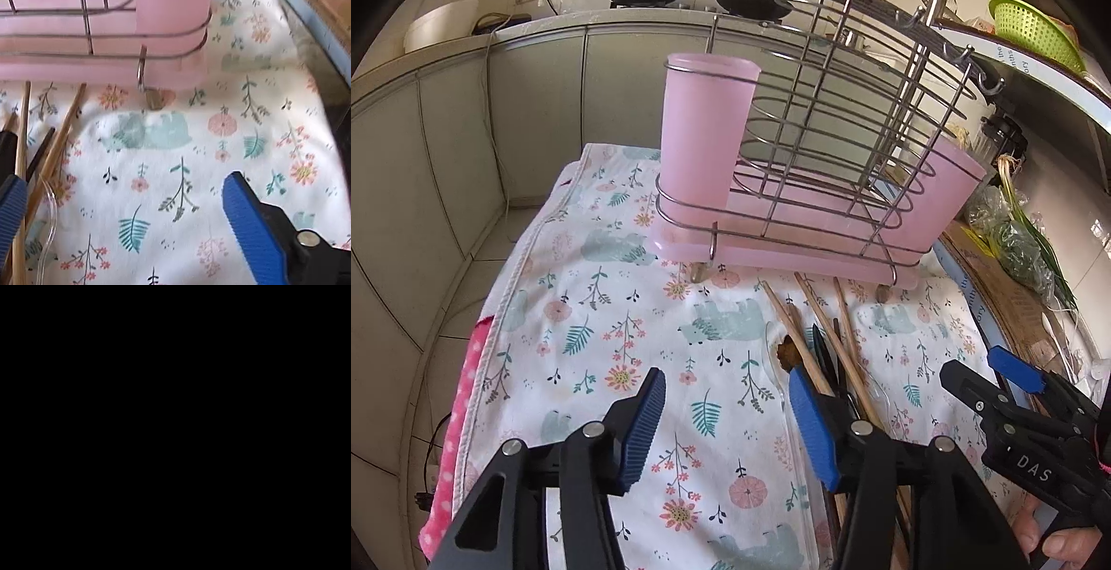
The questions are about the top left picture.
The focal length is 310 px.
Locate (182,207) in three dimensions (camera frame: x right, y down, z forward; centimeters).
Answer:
(0.5, 4.2, 19.4)

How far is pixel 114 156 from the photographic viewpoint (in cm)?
20.9

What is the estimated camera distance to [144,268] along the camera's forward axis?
0.553 ft

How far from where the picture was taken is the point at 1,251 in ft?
0.258

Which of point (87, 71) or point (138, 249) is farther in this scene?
point (87, 71)

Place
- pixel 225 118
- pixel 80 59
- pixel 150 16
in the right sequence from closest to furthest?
pixel 150 16 → pixel 80 59 → pixel 225 118

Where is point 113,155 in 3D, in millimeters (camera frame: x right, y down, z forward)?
(-42, 9, 209)

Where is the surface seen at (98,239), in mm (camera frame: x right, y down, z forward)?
(-45, 61, 177)

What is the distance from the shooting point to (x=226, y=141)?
0.224m

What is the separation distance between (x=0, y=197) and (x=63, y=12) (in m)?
0.202

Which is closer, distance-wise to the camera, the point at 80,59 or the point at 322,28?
the point at 80,59

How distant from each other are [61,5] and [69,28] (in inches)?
1.80

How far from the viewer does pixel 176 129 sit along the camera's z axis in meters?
0.229

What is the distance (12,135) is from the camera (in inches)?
7.76

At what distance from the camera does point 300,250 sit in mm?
74

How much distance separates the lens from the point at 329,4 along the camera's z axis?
1.087 ft

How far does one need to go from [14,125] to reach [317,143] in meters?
0.235

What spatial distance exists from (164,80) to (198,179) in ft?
0.246

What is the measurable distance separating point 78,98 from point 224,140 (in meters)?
0.119

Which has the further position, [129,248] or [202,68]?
[202,68]

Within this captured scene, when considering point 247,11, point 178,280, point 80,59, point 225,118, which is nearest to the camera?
point 178,280

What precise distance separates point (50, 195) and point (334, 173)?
0.198 m

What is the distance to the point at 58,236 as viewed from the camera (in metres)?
0.174
